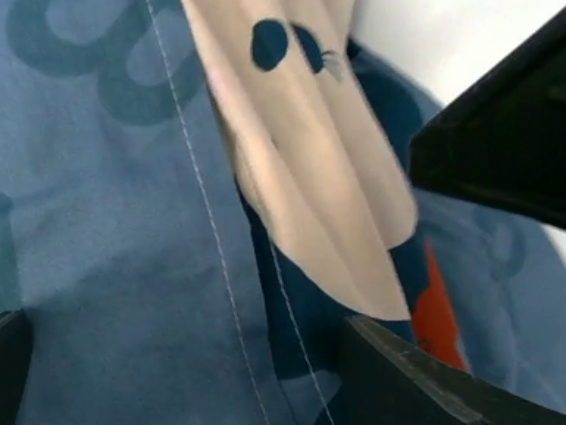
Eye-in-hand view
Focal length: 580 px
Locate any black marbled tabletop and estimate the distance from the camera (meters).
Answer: Black marbled tabletop not found.
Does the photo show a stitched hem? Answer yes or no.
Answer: Yes.
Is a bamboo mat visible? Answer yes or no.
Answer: No.
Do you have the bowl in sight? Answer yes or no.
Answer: No.
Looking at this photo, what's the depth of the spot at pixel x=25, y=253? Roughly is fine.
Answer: Approximately 0.14 m.
